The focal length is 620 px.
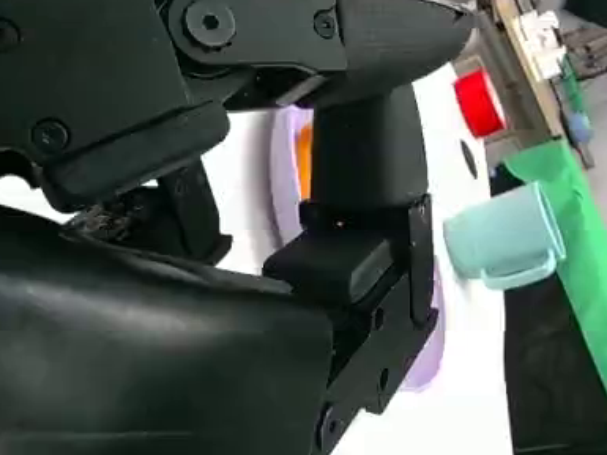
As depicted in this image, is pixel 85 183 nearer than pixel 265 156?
Yes

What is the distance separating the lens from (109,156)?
0.072 metres

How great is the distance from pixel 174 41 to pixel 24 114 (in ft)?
0.064

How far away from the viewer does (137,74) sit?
0.072m

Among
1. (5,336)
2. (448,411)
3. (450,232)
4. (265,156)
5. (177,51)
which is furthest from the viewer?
(450,232)

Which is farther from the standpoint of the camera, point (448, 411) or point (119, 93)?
point (448, 411)

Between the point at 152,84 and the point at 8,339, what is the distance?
1.29 inches

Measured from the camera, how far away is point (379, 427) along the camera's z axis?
350mm

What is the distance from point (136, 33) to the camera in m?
0.072

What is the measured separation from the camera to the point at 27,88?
66 mm

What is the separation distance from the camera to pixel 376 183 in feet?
0.369

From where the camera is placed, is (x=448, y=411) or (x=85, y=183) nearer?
(x=85, y=183)

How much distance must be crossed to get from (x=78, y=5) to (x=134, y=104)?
0.041ft

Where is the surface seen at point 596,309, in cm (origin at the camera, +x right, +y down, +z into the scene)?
(43.8, 12.3, 90.7)

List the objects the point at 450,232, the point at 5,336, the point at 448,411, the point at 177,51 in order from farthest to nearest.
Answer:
the point at 450,232
the point at 448,411
the point at 177,51
the point at 5,336

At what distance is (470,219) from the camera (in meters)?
0.581

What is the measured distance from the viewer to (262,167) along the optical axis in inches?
12.95

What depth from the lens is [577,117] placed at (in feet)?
7.461

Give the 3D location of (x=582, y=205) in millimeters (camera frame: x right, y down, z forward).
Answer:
(494, -39, 1066)

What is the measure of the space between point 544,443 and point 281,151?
0.665 metres

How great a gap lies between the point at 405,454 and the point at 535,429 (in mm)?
533

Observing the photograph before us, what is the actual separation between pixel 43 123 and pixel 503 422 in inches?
22.16

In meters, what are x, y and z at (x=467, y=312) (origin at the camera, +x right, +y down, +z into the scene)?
(0.150, 0.078, 0.564)
